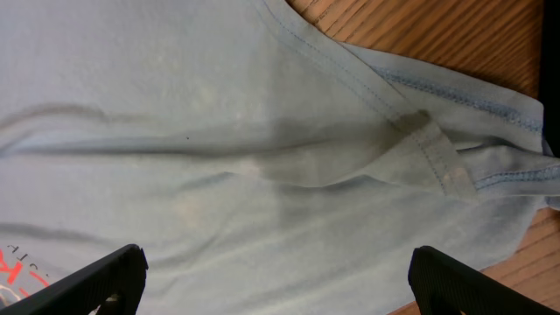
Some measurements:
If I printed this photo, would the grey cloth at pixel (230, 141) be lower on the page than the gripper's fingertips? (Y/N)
N.
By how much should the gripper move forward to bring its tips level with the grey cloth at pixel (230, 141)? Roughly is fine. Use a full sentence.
The forward offset of the grey cloth at pixel (230, 141) from the gripper's fingertips along the tool axis is 4 inches.
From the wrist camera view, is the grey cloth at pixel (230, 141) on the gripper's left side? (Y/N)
Y.
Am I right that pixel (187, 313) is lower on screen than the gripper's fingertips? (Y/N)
Y.
